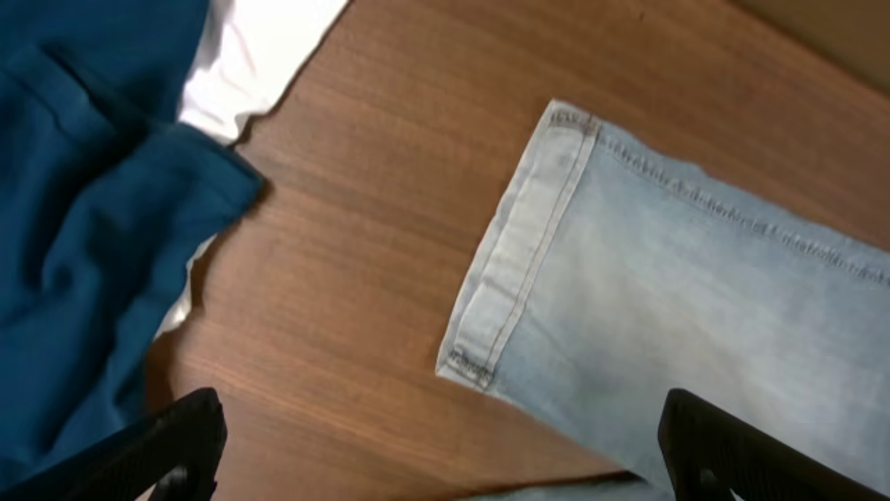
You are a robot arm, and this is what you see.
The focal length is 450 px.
Is the jeans at column 654, row 284 to the gripper's left or to its right? Use a full sentence. Answer: With the gripper as reference, the jeans at column 654, row 284 sits to the right.
Along the gripper's pointing direction, would the jeans at column 654, row 284 lie beyond a 0.31 metres advance? Answer: Nope
